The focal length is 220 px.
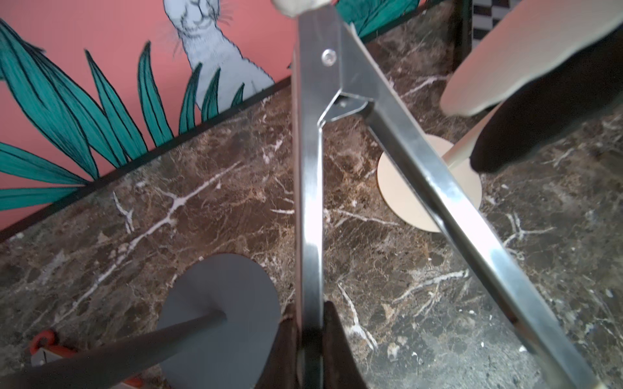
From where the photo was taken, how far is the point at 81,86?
0.840 ft

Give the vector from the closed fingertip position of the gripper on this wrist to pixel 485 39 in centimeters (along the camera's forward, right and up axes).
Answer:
(1.6, 9.2, 12.2)

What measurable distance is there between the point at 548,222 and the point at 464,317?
6.66 inches

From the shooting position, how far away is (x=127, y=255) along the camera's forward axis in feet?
0.921

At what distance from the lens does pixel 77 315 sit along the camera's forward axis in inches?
10.09

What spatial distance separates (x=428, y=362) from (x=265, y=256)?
0.681 feet

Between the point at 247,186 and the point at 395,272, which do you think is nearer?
the point at 395,272

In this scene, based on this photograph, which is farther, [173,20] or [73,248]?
[73,248]

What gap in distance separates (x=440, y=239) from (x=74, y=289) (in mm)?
457

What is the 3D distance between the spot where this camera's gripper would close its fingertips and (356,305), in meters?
0.182

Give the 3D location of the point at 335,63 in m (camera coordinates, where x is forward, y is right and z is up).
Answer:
(0.068, 0.009, 0.036)

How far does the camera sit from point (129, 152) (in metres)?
0.348

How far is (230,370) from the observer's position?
228mm

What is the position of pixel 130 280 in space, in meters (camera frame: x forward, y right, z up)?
(0.269, -0.217, -0.107)

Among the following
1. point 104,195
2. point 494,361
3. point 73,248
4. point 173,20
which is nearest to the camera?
point 494,361

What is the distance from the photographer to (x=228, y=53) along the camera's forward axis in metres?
0.328

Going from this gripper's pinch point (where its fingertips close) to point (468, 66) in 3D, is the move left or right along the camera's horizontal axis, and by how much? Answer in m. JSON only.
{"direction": "right", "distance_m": 0.087}

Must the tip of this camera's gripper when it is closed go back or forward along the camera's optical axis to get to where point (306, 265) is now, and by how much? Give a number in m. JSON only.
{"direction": "back", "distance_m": 0.023}

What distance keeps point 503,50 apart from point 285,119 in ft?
0.938

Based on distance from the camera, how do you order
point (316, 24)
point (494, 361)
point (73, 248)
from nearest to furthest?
1. point (316, 24)
2. point (494, 361)
3. point (73, 248)

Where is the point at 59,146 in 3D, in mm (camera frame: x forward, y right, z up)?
(285, -323, 51)

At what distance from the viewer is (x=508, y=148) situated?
0.112 m

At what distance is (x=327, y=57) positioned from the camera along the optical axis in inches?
2.65

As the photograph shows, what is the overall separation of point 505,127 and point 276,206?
24.1 centimetres

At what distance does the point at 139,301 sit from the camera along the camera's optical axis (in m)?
0.260

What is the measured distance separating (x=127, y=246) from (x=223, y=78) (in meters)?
0.265

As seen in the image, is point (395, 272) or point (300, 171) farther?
point (395, 272)
